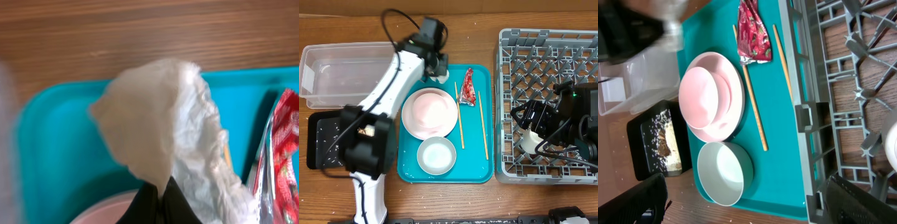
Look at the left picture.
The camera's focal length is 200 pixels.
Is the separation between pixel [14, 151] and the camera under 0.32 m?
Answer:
yes
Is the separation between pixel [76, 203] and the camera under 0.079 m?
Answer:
no
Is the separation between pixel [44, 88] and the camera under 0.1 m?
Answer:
no
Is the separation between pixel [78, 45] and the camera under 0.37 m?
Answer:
yes
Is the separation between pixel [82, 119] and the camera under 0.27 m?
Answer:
yes
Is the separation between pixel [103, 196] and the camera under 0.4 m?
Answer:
yes
